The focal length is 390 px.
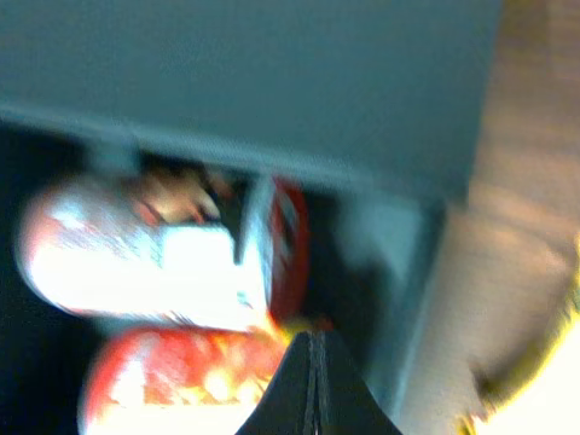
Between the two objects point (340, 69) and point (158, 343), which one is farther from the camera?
point (158, 343)

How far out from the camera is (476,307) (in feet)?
0.619

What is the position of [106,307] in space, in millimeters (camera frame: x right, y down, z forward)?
(-74, 37, 163)

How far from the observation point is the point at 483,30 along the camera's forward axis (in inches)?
4.59

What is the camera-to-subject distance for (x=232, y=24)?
13.3cm

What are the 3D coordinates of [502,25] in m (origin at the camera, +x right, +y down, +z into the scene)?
(0.092, -0.083, 0.164)

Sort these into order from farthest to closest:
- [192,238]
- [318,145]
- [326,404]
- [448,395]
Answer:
[448,395] → [192,238] → [318,145] → [326,404]

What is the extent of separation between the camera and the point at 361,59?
0.398 ft

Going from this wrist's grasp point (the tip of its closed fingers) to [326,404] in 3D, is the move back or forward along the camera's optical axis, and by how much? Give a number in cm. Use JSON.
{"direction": "back", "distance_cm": 3.3}

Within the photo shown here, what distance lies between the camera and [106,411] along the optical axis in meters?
0.169

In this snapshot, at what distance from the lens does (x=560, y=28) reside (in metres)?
0.158

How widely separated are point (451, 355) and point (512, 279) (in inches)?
1.96

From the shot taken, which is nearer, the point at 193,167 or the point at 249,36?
the point at 249,36

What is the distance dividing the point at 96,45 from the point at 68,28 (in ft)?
0.049

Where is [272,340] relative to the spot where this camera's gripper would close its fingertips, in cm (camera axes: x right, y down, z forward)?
(-1.2, 1.7, 7.0)

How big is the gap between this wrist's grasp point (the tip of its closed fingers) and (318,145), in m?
0.061

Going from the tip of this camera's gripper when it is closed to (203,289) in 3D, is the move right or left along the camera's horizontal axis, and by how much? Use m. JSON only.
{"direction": "left", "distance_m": 0.037}

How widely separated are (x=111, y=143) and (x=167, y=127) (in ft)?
0.373

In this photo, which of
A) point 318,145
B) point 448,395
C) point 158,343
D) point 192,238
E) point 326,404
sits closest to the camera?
point 326,404

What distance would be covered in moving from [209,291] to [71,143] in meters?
0.136

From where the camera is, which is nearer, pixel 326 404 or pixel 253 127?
pixel 326 404

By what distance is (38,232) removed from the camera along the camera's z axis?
0.163 meters

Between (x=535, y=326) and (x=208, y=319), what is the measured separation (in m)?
0.153

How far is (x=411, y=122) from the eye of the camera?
0.114 metres

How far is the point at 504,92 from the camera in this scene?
0.553ft

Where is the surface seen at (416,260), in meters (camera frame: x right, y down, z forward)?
(0.062, 0.021, 0.190)

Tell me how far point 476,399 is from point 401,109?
0.163 metres
